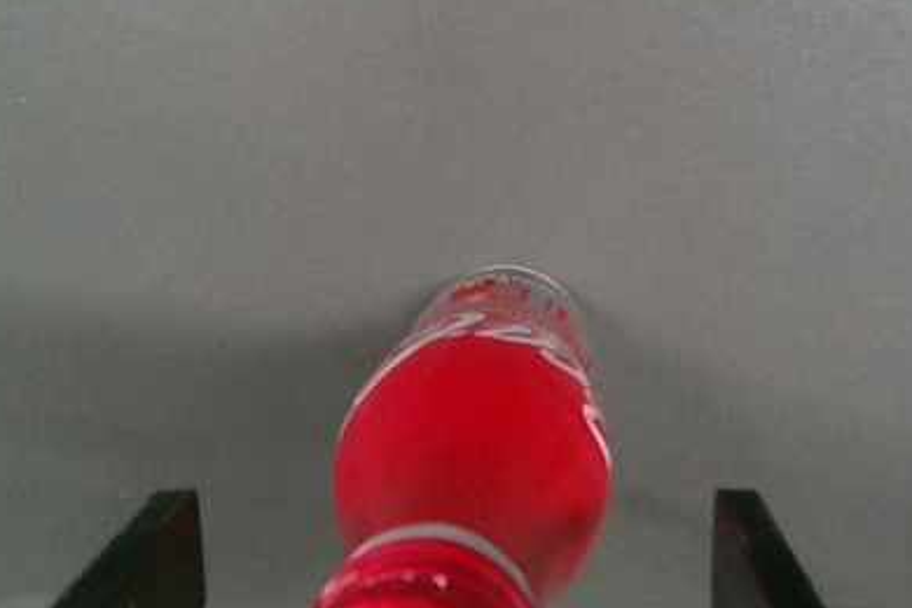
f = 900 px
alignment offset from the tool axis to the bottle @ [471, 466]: 0.4 cm right, then 1.1 cm up
